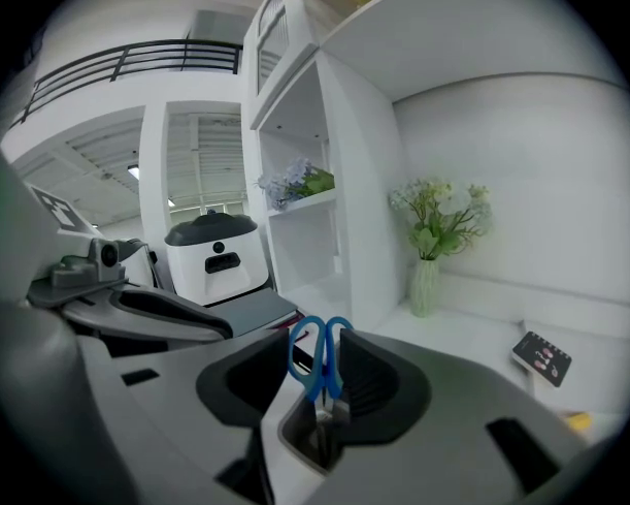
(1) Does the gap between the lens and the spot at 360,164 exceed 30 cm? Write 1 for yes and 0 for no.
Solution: 0
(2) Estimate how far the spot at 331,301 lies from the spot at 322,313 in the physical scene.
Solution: Best guess: 5.8 cm.
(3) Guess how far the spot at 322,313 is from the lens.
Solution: The camera is 34.8 cm from the spot at 322,313.
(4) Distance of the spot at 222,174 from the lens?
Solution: Looks like 311.4 cm.
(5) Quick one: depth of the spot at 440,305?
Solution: It's roughly 30.1 cm from the lens.
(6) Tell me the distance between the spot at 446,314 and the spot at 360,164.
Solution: It's about 35.1 cm.
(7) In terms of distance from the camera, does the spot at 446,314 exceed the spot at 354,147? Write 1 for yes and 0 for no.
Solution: 1
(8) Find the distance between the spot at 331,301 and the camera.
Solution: The depth is 39.7 cm.
